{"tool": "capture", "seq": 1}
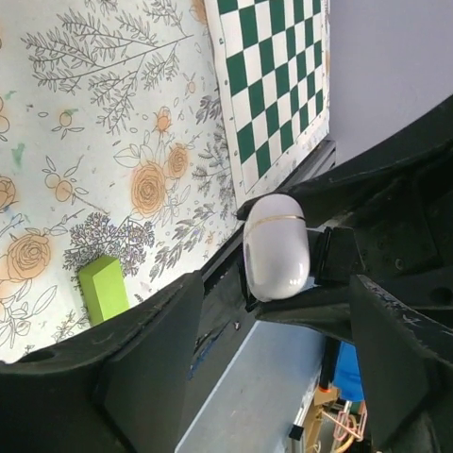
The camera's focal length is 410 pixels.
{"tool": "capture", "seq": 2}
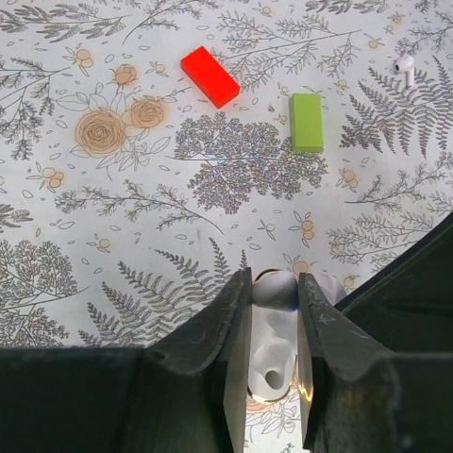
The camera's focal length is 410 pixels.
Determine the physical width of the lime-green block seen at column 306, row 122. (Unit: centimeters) 2.7 cm.
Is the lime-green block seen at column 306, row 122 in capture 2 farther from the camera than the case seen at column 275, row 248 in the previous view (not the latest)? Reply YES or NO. YES.
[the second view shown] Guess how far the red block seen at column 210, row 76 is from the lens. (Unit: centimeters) 34.6 cm.
